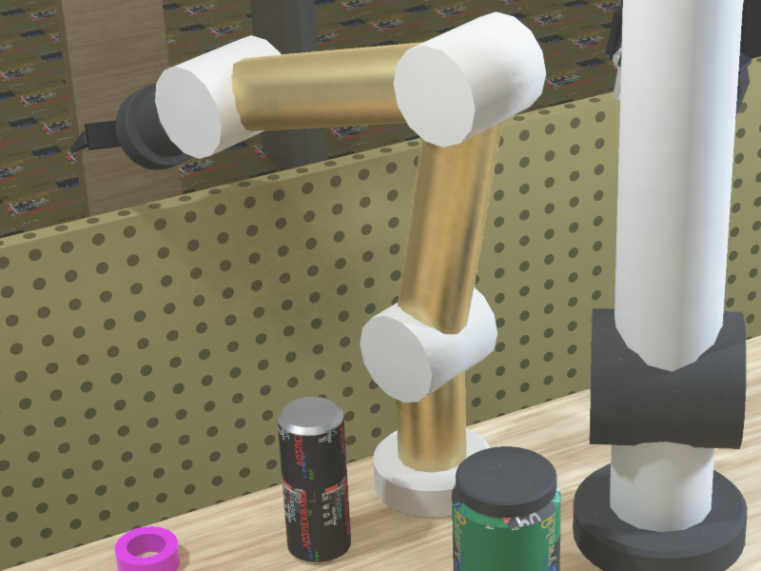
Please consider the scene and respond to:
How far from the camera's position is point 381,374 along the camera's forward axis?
4.826 ft

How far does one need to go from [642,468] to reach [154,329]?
0.55 meters

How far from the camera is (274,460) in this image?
73.21 inches

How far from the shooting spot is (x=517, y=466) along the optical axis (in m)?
1.35

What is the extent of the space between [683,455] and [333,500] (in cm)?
28.0

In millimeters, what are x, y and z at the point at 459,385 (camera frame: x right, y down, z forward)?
(66, 84, 1481)

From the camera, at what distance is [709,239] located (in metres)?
1.30

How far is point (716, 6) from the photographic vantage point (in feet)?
3.96

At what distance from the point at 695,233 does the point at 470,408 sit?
0.69 metres

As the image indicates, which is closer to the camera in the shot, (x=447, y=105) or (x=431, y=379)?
(x=447, y=105)

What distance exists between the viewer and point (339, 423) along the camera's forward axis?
4.612 feet

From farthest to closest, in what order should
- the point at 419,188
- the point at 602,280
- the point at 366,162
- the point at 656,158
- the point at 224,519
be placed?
the point at 602,280 → the point at 366,162 → the point at 224,519 → the point at 419,188 → the point at 656,158

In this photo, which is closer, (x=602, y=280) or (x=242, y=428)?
(x=242, y=428)

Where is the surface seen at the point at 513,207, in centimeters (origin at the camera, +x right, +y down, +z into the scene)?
(13.9, -8.1, 185.9)

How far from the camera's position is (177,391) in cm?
176.9

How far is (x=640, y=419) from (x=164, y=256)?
1.781 ft

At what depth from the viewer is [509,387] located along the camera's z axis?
1963 mm

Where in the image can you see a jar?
(506,512)
